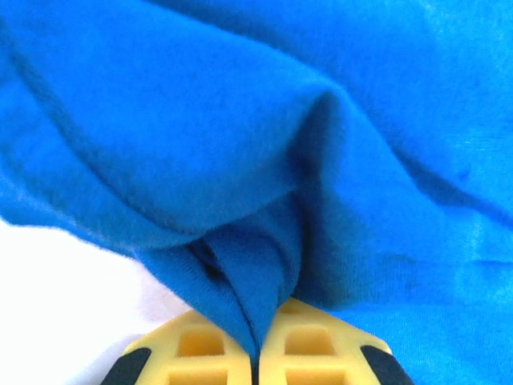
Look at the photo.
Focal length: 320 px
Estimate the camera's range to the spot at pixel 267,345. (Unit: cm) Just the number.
6.4

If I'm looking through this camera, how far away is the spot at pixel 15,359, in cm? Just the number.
9.3

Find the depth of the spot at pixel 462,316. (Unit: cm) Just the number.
9.8

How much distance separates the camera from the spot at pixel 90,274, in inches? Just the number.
3.5

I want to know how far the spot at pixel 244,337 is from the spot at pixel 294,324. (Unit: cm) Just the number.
1.4

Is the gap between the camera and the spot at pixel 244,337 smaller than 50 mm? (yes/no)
no

